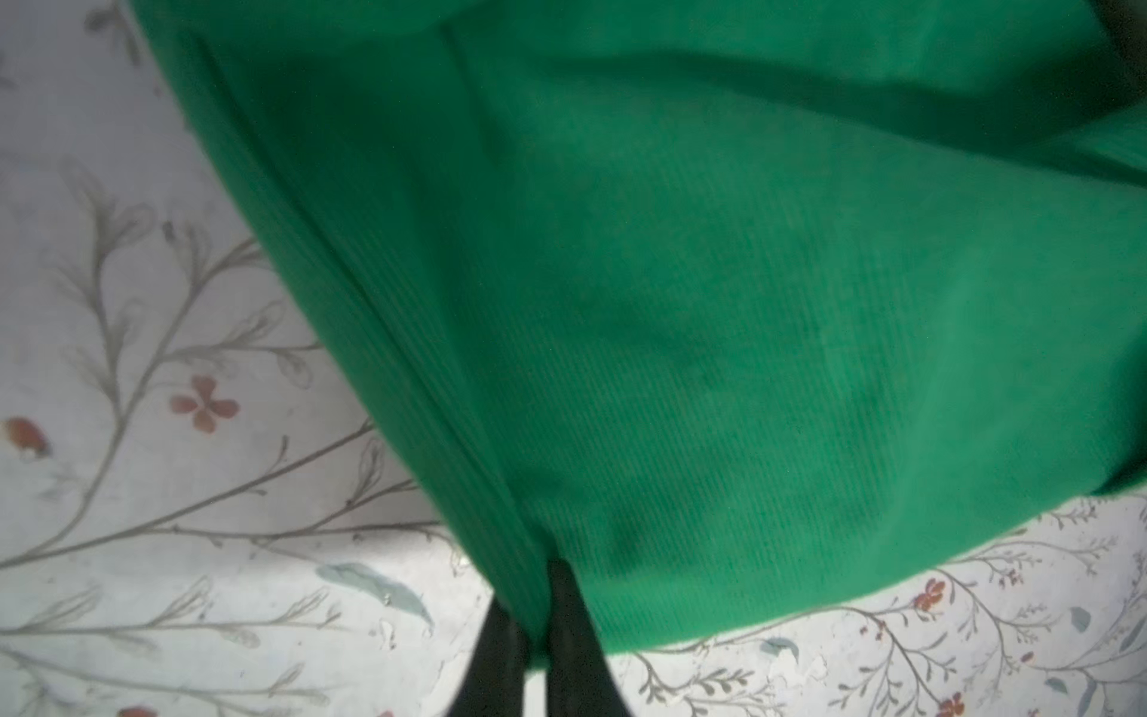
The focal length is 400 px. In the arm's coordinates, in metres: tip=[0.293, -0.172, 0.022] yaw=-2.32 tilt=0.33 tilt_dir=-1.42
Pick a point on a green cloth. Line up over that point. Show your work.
Green cloth: at (714, 270)
Going straight down, the gripper lands at: (520, 528)
Error right in the picture ≈ 0.036 m
Error up in the picture ≈ 0.068 m
Picture right, in the arm's axes = (cos(yaw), sin(yaw)) = (cos(-2.32), sin(-2.32)) = (-0.681, -0.732)
Picture up, in the arm's axes = (-sin(yaw), cos(yaw)) = (0.732, -0.681)
Move = error right × picture right + error up × picture up = 0.036 × (-0.681, -0.732) + 0.068 × (0.732, -0.681) = (0.025, -0.073) m
Target = tip + move = (0.293, -0.172) + (0.025, -0.073) = (0.318, -0.245) m
Distance to move = √(0.025² + (-0.073)²) = 0.077 m
Already lined up (within 0.02 m)? 0.077 ≥ 0.02, so no
